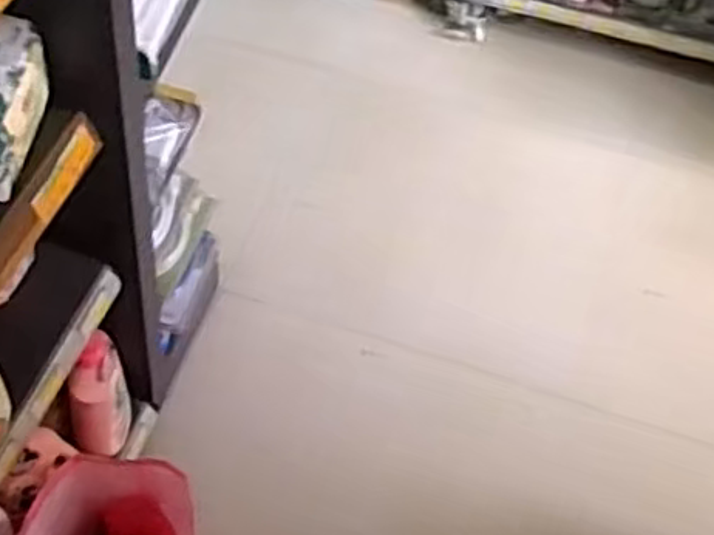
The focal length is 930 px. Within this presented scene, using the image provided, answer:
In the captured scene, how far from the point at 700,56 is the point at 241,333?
4.417ft

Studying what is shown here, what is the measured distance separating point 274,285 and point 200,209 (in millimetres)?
913

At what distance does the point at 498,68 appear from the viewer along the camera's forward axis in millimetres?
2559

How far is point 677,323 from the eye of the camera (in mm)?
2506

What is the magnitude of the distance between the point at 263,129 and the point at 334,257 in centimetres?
39.0

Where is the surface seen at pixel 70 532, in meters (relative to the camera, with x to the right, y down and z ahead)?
(-0.443, 0.407, 1.355)

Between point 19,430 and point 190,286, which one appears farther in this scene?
point 190,286

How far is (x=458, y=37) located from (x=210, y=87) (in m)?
0.65

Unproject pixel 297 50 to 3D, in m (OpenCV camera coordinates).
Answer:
(-0.168, -0.563, 2.566)

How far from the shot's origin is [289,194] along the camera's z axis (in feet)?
8.40

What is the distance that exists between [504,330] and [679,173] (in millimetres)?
575

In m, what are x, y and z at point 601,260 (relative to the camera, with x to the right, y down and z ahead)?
(0.632, -0.006, 2.545)

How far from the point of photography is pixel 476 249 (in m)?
2.57

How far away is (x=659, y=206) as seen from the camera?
8.258ft

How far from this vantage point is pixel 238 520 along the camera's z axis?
2636mm

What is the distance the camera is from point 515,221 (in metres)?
2.58

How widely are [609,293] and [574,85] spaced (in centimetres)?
53.7

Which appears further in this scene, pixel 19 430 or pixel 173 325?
pixel 173 325

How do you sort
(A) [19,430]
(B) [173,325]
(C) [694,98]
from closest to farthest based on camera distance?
(A) [19,430], (B) [173,325], (C) [694,98]

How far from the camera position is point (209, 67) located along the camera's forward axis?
8.175ft

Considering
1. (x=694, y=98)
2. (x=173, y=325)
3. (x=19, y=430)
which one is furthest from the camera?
(x=694, y=98)

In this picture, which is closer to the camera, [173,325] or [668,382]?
[173,325]

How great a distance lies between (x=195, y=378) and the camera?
8.882ft
